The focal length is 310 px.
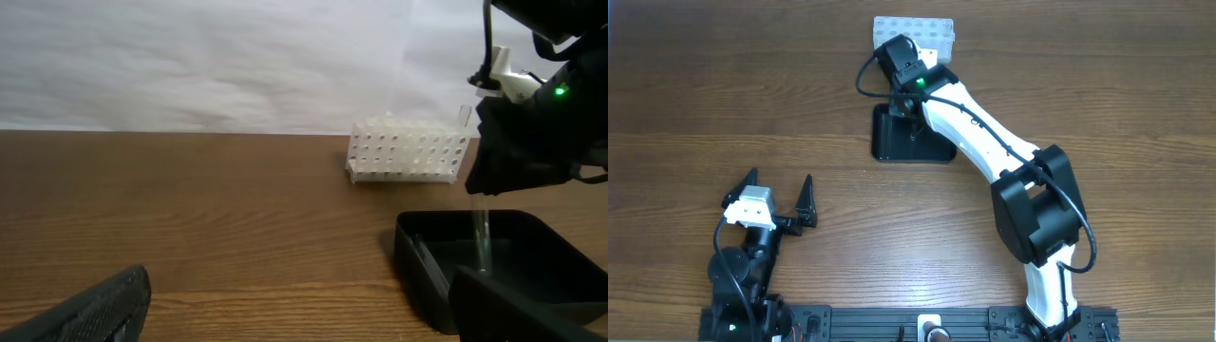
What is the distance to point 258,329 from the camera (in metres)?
0.263

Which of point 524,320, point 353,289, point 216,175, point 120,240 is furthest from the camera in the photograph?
point 216,175

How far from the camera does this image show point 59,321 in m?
0.064

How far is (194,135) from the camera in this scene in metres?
0.598

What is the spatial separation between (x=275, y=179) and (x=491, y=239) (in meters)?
0.305

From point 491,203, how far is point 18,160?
733mm

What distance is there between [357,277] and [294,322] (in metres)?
0.085

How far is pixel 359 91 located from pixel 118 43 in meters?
0.442

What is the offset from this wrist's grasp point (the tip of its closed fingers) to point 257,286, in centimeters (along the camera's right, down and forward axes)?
(-4.0, 7.7, 20.5)

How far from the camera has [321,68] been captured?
580mm

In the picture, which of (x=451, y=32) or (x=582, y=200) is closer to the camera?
(x=582, y=200)

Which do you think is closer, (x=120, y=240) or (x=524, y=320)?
(x=524, y=320)

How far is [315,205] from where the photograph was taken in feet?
1.412

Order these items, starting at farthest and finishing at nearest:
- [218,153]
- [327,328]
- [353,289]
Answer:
[218,153] > [353,289] > [327,328]

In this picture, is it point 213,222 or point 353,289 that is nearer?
point 353,289

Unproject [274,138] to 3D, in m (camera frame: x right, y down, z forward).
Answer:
(-0.048, -0.065, 0.612)

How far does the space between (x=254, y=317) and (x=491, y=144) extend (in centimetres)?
25.4

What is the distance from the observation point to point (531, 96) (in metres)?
0.254

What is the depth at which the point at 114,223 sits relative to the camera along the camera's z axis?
367mm

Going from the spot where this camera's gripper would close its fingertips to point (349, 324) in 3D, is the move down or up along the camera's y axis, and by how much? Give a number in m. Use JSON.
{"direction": "down", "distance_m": 0.101}

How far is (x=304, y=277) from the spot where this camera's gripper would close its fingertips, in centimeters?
23.2

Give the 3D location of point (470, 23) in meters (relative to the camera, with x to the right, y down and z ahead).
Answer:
(0.323, -0.278, 0.571)

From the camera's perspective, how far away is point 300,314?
27.8 cm

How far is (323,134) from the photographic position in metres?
0.651

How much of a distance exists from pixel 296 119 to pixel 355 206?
26.0 cm

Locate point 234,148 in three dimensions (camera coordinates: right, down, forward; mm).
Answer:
(-116, -42, 561)

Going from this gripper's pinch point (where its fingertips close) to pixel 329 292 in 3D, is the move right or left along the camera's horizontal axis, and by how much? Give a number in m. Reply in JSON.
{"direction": "right", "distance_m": 0.031}
